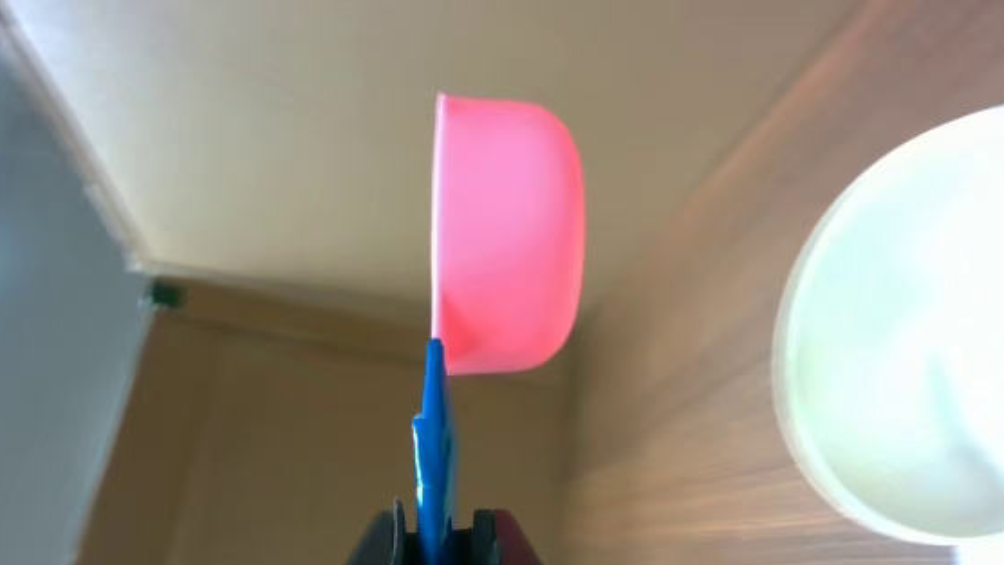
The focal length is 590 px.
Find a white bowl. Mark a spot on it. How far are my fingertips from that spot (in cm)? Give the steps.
Where the fingertips would meet: at (445, 538), depth ≈ 9.5 cm
White bowl: at (905, 314), depth ≈ 29.2 cm
Forward = object depth - fingertip depth = 29.2 - 9.5 = 19.7 cm
Right of the fingertips ≈ 23.1 cm
Down from the fingertips ≈ -3.9 cm
Total distance = √(forward² + right² + down²) = √(19.7² + 23.1² + (-3.9)²) = 30.6 cm
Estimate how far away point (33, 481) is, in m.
2.00
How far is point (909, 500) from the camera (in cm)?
24.8
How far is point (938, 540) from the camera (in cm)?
21.0
